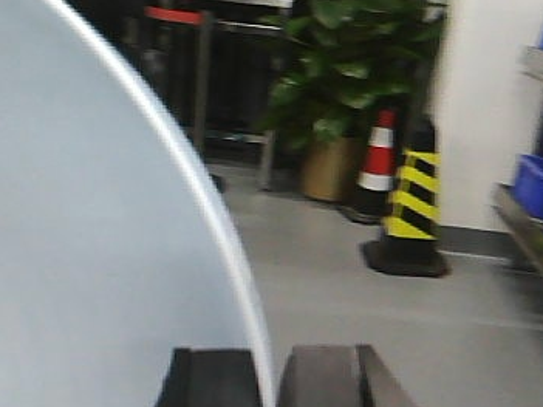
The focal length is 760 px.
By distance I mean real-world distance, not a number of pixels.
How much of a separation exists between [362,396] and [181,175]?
44 mm

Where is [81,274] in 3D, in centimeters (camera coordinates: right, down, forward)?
(-3.5, 1.3, 14.1)

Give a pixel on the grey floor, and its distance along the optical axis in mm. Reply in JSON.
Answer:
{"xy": [454, 358], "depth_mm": 2256}

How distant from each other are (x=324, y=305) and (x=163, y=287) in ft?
7.988

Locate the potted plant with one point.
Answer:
(361, 17)

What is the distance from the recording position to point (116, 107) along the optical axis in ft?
0.404

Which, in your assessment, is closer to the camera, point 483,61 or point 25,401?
point 25,401

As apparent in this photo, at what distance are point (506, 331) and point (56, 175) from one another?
2.493 m

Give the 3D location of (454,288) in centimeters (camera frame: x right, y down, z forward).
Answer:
(66.7, 31.2, 280.7)

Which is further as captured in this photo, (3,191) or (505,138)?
(505,138)

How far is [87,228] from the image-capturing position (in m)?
0.138

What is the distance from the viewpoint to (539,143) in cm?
279.5

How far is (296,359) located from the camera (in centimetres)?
11.3

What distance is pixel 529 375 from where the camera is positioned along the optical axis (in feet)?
7.181

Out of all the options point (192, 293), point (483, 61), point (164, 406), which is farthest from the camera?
point (483, 61)

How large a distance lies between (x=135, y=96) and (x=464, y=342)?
237.3 centimetres

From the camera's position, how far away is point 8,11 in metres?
0.128

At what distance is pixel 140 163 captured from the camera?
125 mm

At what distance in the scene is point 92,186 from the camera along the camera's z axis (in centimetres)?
13.5
